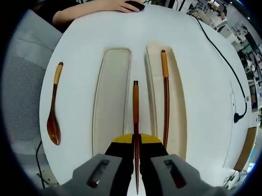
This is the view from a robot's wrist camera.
Of the round white table at column 88, row 30 and the matching beige tray at column 156, row 89, the shallower in depth is the matching beige tray.
The surface at column 84, row 144 is at a depth of one hundred twenty-three millimetres.
The camera sees the lighter handle at column 164, row 65 at a depth of one hundred forty millimetres.
The estimated depth of the surface at column 125, row 37 from the camera is one hundred sixty-five millimetres.
In camera coordinates, the slim dark-brown wooden chopstick at column 136, row 112 has a depth of one hundred twenty-nine millimetres.
Of the surface at column 79, row 121 and the surface at column 152, row 35, the one in front from the camera's view is the surface at column 79, row 121.
Looking through the camera, the surface at column 118, row 43 is about one hundred sixty-one millimetres away.
In this image, the depth of the surface at column 97, row 93 is roughly one hundred forty millimetres.
